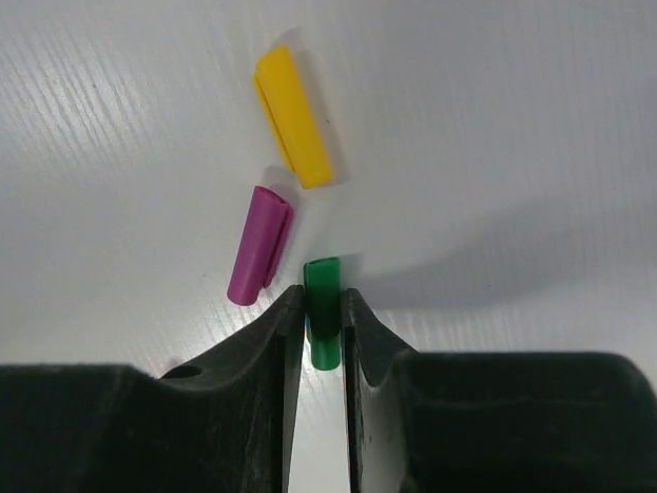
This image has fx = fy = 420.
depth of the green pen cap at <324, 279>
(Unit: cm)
About 14.4 centimetres
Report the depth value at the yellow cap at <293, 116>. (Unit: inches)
About 4.9 inches
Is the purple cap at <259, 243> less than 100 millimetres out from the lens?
No
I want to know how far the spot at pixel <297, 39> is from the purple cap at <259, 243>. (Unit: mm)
About 65 millimetres
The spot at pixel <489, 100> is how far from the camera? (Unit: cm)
About 12.5 centimetres
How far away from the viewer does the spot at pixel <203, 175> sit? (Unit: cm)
About 14.2 centimetres
